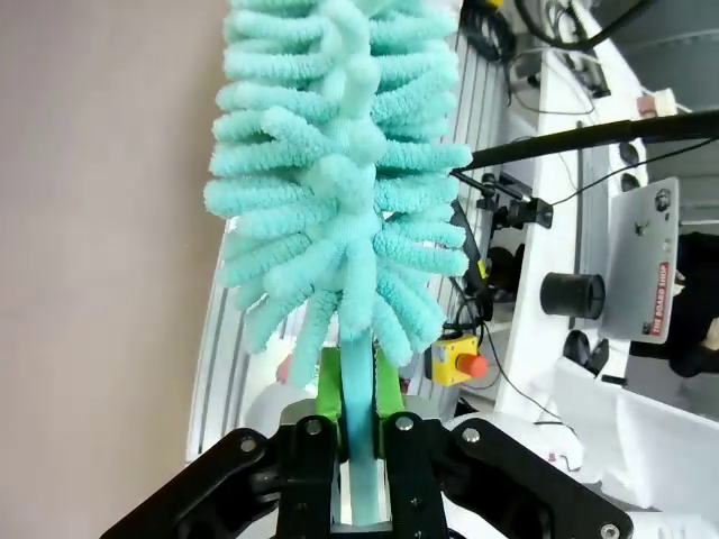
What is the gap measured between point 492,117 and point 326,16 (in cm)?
76.7

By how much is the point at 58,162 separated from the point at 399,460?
35.9 cm

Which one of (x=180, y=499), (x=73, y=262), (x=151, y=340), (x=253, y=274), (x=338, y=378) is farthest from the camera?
(x=151, y=340)

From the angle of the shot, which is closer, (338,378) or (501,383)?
(338,378)

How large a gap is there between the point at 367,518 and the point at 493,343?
656mm

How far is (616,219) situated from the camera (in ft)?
2.700

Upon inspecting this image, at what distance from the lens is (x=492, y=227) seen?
76.9cm

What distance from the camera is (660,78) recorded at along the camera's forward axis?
6.474 feet

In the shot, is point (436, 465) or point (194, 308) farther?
point (194, 308)

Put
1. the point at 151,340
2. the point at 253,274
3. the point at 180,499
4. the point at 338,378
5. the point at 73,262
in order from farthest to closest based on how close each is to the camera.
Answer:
the point at 151,340 > the point at 73,262 > the point at 338,378 > the point at 253,274 > the point at 180,499

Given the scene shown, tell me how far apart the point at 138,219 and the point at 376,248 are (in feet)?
0.976

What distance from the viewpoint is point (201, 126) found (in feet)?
1.134

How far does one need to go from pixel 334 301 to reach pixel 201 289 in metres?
0.288

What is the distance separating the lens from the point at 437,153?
10.5 cm

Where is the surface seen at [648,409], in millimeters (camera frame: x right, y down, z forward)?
(377, 175, 419)

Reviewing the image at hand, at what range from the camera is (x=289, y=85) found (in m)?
0.093

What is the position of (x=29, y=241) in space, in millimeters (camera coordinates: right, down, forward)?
(-285, -29, 268)

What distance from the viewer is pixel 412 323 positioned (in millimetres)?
114

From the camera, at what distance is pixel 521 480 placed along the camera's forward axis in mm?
84

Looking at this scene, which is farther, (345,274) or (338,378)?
(338,378)

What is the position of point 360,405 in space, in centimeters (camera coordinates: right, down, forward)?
(0.0, 4.0, 12.1)

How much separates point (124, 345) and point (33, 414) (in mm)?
119

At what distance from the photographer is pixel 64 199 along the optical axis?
28.3cm
